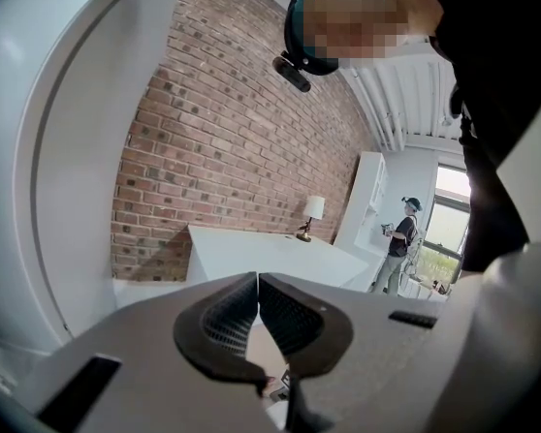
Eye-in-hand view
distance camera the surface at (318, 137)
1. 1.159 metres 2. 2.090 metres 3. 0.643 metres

1.

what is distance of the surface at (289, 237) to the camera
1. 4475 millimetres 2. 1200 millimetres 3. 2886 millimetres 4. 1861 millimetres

2.

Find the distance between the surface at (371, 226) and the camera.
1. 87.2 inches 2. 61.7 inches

1.

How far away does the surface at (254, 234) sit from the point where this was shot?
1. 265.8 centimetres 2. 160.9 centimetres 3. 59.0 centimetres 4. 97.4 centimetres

4.

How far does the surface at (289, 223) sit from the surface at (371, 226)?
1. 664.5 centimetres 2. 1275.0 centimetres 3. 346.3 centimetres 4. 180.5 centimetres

4.

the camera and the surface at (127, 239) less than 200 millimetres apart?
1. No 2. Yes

1.

